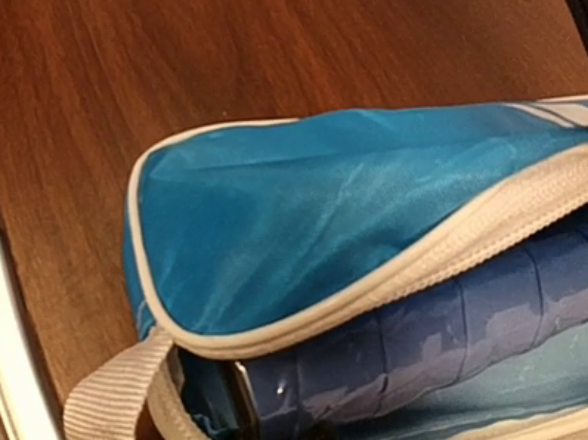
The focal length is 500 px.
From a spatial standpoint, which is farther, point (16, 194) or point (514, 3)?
point (514, 3)

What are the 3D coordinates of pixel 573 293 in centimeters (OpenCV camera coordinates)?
(6.7, 1.8, 10.7)

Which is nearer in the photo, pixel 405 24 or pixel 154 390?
pixel 154 390

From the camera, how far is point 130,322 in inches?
4.77

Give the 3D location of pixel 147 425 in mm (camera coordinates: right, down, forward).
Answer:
(-33, 48, 107)

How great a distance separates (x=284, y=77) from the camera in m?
0.165

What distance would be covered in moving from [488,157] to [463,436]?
2.89 inches

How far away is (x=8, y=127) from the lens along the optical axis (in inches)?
5.42

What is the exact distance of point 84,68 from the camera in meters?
0.153

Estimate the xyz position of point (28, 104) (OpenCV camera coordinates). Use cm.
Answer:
(-8.5, -3.6, 14.3)

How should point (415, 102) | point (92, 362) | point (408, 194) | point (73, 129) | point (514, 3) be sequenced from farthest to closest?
point (514, 3) > point (415, 102) > point (73, 129) > point (92, 362) > point (408, 194)

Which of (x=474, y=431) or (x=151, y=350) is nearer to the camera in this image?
(x=151, y=350)

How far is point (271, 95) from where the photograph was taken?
0.161 metres

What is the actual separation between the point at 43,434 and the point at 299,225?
0.082 metres

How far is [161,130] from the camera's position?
0.148 meters

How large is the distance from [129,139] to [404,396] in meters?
0.105

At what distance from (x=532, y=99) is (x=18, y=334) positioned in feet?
0.655

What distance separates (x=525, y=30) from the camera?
208 mm

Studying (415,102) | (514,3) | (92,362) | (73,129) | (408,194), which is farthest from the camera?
(514,3)

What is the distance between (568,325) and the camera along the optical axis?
0.112 metres

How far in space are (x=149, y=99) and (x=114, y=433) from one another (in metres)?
0.106

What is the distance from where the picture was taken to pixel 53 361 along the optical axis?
112 millimetres
